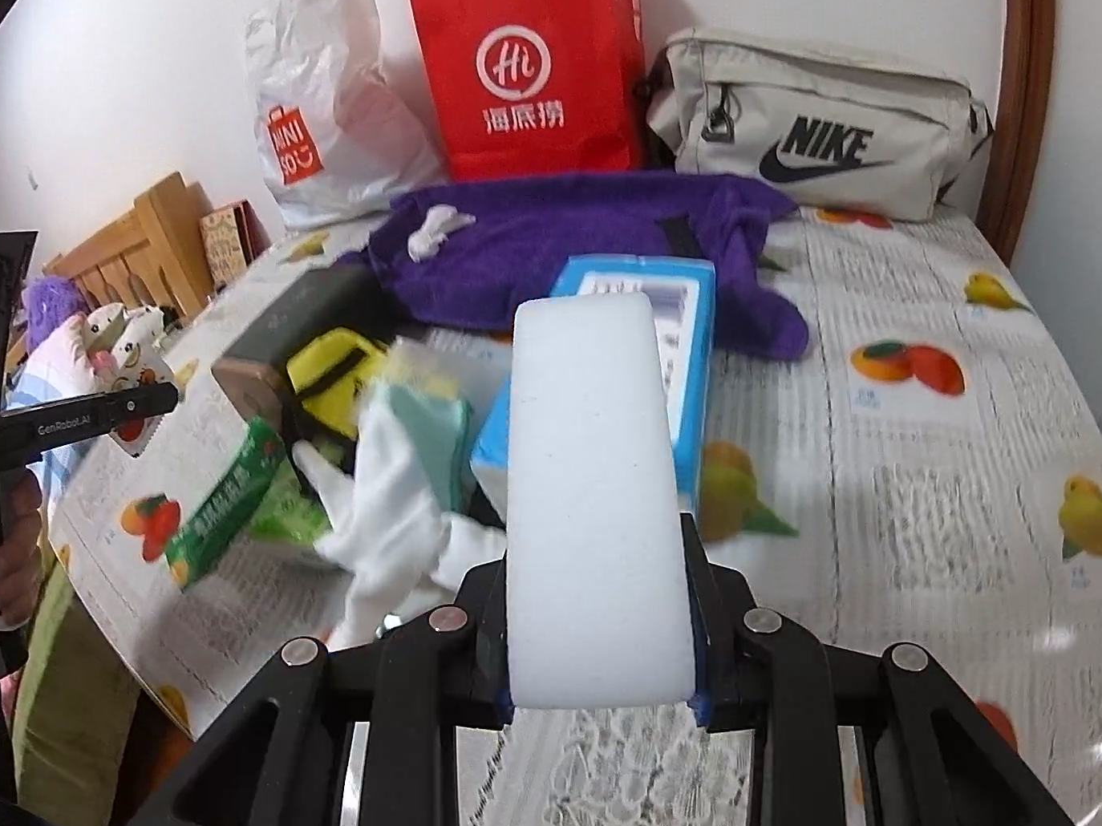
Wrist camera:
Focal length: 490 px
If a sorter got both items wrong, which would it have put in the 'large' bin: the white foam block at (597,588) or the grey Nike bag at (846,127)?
the white foam block
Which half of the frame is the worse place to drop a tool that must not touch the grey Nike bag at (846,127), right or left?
right
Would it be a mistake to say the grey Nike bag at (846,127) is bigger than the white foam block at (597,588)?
no
